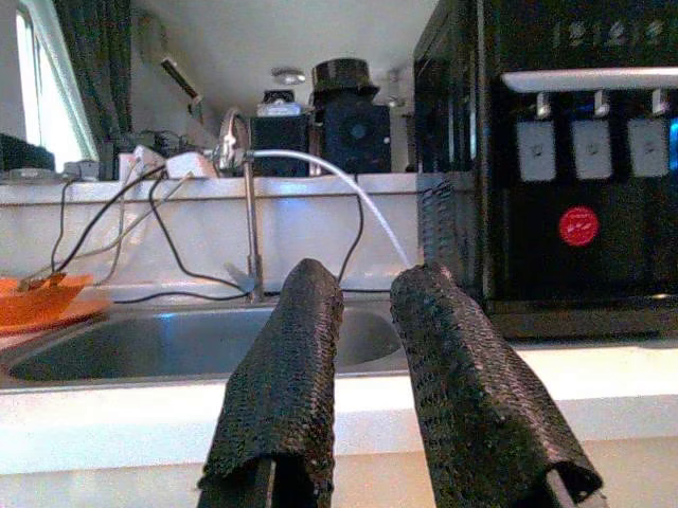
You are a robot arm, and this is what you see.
### What's the camera's distance to the faucet at column 250, row 213? A rough figure will do.
The camera is 31 inches from the faucet at column 250, row 213.

### Please determine whether the spot at pixel column 441, row 70 is closer to the camera than the spot at pixel column 666, row 216. (yes/no)
no

### Tell me the distance from the viewpoint to the spot at pixel column 268, row 231. A rough figure will do.
33 inches, roughly.

### Which one is closer to the lens, the spot at pixel column 181, row 446 or the spot at pixel column 608, row 351, in this image?
the spot at pixel column 181, row 446

### Let me check the distance from the spot at pixel column 575, row 66 to the faucet at column 250, row 213. A rough figure will do.
About 22 inches, straight-line.

### Guess how far the spot at pixel column 575, row 66 is from the lens. A rough figure will do.
Maybe 17 inches.

### What is the true 3D distance from the spot at pixel column 608, row 351 to the spot at pixel column 666, row 216? A rough figure will do.
About 8 inches apart.

### So how far away from us is the spot at pixel column 574, row 402 in this picture? A rough figure will do.
12 inches from the camera.

